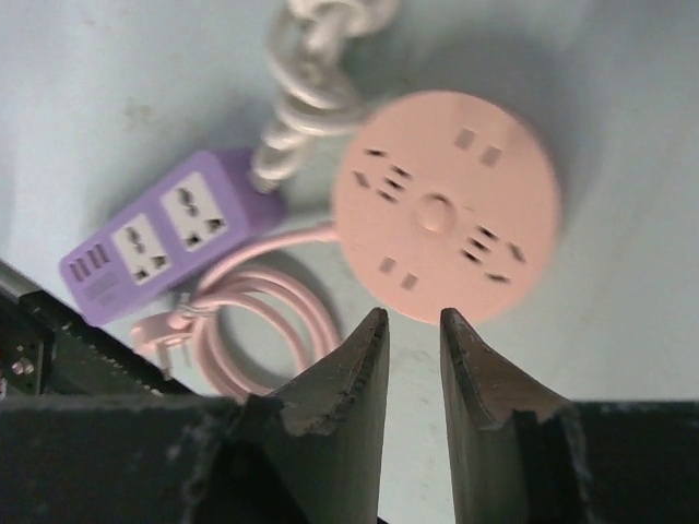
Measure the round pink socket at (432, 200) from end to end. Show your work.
Real size ≈ 9.8 cm
Endpoints: (344, 157), (549, 259)
Size in pixels = √((549 − 344)² + (259 − 157)²) = 229 px
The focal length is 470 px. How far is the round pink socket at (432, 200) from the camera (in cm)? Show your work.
Depth = focal length × real size ÷ size in pixels = 470 × 9.8 ÷ 229 = 20.1 cm
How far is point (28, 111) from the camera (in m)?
0.318
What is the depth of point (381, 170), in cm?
20.5
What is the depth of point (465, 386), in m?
0.087
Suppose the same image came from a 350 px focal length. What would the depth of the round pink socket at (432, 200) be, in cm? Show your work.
Depth = focal length × real size ÷ size in pixels = 350 × 9.8 ÷ 229 = 15.0 cm
